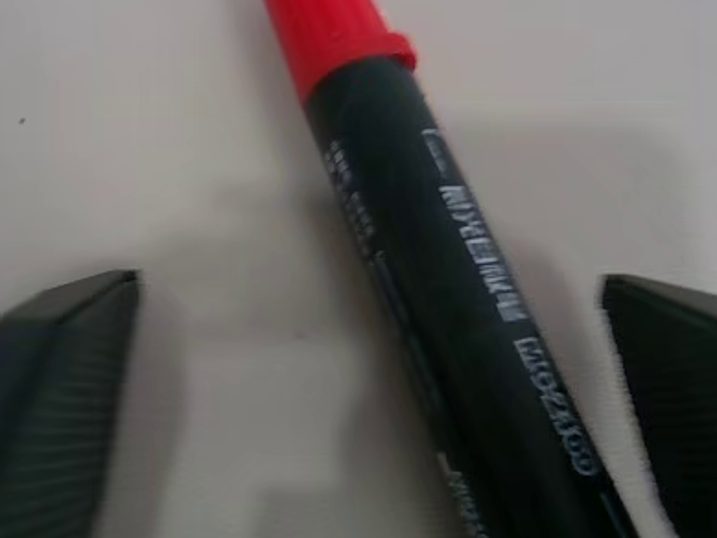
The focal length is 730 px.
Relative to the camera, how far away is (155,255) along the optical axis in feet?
0.346

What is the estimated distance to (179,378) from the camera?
9.8cm

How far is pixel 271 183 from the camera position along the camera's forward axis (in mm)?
113

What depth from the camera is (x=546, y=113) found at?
12.3cm

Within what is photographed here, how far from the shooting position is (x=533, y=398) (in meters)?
0.085

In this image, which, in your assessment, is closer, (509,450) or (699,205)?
(509,450)

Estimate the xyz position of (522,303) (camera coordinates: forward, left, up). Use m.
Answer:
(0.091, -0.020, -0.004)

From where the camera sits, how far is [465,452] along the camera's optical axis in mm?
85

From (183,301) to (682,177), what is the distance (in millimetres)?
83

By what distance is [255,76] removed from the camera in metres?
0.120

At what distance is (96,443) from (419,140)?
5.5 centimetres

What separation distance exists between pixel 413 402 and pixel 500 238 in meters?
0.030

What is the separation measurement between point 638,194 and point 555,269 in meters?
0.021

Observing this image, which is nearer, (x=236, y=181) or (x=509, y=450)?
(x=509, y=450)

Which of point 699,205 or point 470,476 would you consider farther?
point 699,205

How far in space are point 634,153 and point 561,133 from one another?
13mm

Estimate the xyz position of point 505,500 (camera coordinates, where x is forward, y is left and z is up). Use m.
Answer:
(0.082, -0.016, -0.025)

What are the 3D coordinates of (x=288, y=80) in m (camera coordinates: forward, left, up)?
(0.121, 0.012, 0.032)

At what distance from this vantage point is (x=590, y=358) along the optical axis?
10.8 cm

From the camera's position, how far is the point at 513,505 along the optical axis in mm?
81

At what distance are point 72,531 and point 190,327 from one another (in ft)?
0.110
